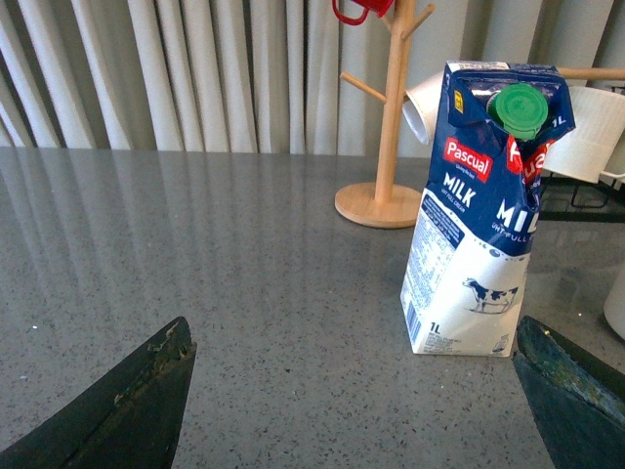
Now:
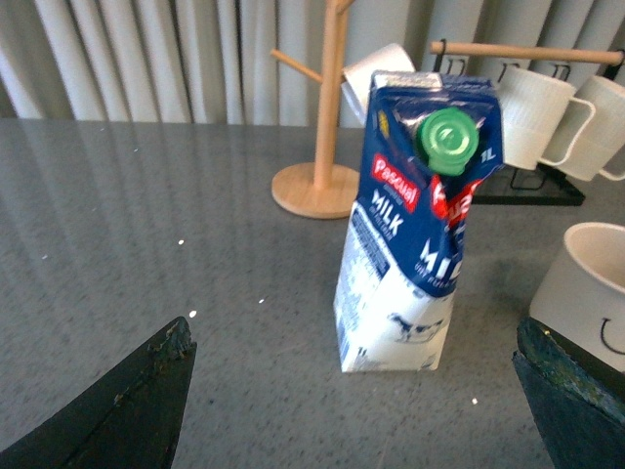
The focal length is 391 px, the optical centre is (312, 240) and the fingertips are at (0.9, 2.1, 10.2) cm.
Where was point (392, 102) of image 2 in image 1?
[465, 81]
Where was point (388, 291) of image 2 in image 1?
[463, 257]
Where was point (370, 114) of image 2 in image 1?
[443, 101]
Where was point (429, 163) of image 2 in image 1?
[504, 127]
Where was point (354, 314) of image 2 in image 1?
[426, 290]
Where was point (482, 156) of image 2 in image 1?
[553, 123]
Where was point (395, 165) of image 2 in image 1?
[466, 144]
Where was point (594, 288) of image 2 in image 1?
out of view
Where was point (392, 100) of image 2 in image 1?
[465, 80]
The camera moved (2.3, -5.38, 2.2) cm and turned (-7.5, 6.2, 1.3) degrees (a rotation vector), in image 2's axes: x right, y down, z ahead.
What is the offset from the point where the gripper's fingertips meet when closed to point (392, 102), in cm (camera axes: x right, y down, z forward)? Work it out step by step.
Same point in image 1: (465, 81)
Lens distortion: small
Corrected for the turn = (465, 81) rotated by (7.5, -6.2, -1.3) degrees = (422, 22)
Shift in y = 22 - 102 = -80 px
Pixels from centre = 22 - 240 = -218 px
Depth = (focal length * move down - pixels from centre * move ahead) / shift = (391 * (-5.38) - (-218) * 2.2) / (-80) = (-2103.58 - (-479.6)) / (-80) = -1623.98 / (-80) = 20.3 cm
Right of the camera = (x - centre x) * depth / focal length = (392 - 312) * 20.3 / 391 = 4.2 cm
Down from the camera = (y - centre y) * depth / focal length = (102 - 240) * 20.3 / 391 = -7.2 cm
From the fingertips = (right, down, depth) - fingertips = (4.2, -7.2, 20.3) - (0.9, 2.1, 10.2) = (3.3, -9.3, 10.1) cm
Between the fingers? no
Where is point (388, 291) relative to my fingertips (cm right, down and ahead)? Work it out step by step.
Same point in image 1: (463, 257)
Lens distortion: small
Corrected for the turn = (463, 257) rotated by (7.5, -6.2, -1.3) degrees = (416, 203)
Shift in y = 203 - 291 = -88 px
Pixels from centre = 203 - 240 = -37 px
Depth = (focal length * move down - pixels from centre * move ahead) / shift = (391 * (-5.38) - (-37) * 2.2) / (-88) = (-2103.58 - (-81.4)) / (-88) = -2022.18 / (-88) = 23.0 cm
Right of the camera = (x - centre x) * depth / focal length = (388 - 312) * 23.0 / 391 = 4.5 cm
Down from the camera = (y - centre y) * depth / focal length = (291 - 240) * 23.0 / 391 = 3.0 cm
From the fingertips = (right, down, depth) - fingertips = (4.5, 3.0, 23.0) - (0.9, 2.1, 10.2) = (3.6, 0.9, 12.8) cm
Between the fingers? no
